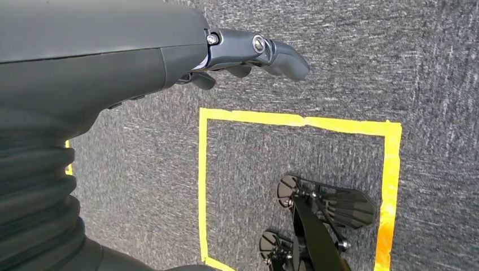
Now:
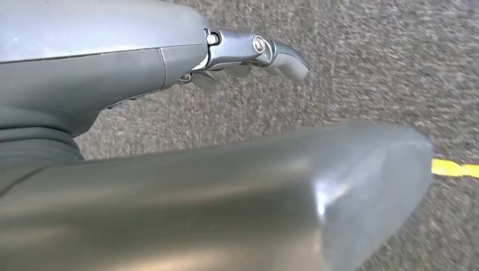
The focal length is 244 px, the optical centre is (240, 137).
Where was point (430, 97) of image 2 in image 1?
out of view
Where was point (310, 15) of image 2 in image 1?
out of view
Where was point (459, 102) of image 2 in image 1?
out of view
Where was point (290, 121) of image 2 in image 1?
[342, 89]
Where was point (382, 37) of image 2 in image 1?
out of view
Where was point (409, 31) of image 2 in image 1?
out of view
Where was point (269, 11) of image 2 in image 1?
out of view
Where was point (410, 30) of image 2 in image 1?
out of view
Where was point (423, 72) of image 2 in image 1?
out of view
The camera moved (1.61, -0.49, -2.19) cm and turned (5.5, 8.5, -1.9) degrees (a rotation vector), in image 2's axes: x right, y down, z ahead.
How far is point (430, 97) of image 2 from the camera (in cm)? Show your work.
In image 1: out of view, so can't triangulate
Depth by eye: about 36.0 cm
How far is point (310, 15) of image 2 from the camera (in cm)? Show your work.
In image 1: out of view, so can't triangulate
Depth by eye: about 42.4 cm
